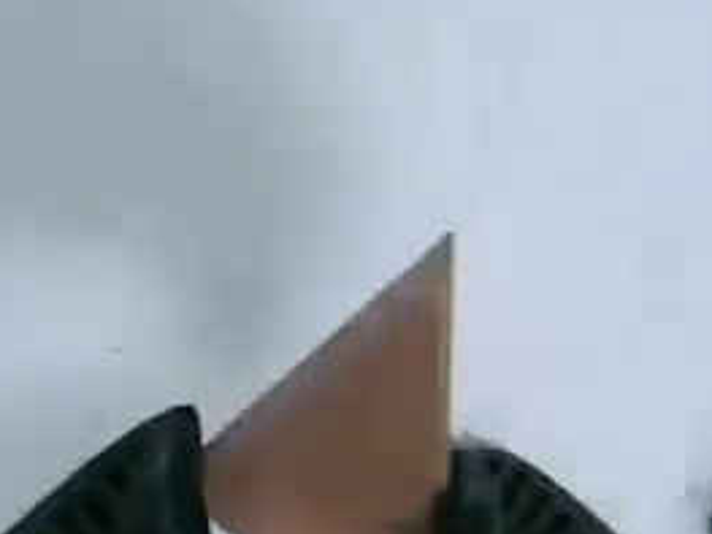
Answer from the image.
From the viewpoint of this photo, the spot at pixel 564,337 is 14.6 centimeters away.
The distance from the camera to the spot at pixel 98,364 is 14.9 centimeters.
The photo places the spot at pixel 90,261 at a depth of 14.5 centimeters.
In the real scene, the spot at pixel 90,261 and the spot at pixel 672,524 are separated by 8.0 centimeters, point to point.
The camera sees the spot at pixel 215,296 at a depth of 14.6 centimeters.
